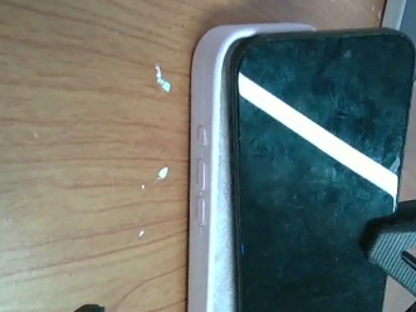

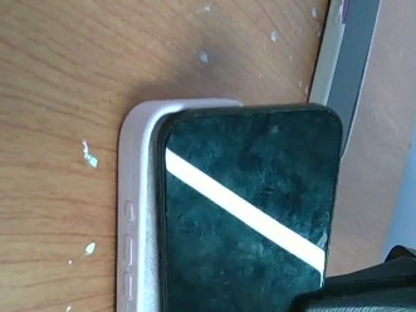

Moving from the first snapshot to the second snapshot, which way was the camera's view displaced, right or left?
Right
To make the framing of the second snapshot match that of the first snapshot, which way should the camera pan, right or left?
Left
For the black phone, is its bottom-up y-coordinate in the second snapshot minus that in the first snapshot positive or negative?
Negative
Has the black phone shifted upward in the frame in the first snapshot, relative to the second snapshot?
Yes
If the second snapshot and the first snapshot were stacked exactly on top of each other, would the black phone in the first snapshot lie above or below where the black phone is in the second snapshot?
Above
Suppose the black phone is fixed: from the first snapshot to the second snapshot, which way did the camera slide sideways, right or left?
Right
